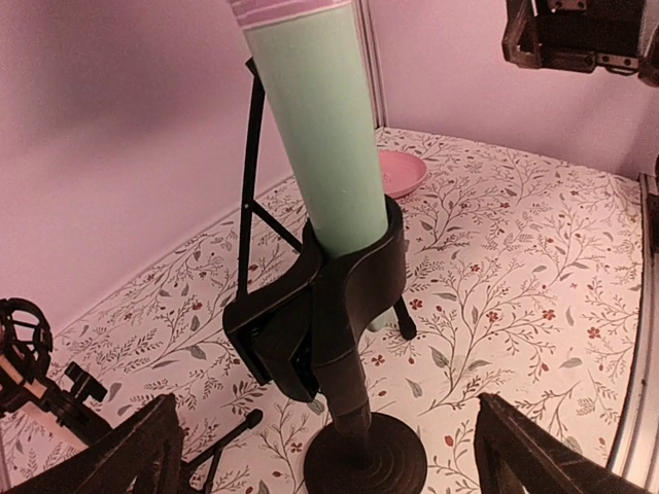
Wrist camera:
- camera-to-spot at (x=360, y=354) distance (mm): 376
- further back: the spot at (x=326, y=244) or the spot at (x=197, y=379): spot at (x=197, y=379)
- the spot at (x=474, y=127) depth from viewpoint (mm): 812
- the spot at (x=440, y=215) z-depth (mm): 561
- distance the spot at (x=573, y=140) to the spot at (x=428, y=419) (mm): 704
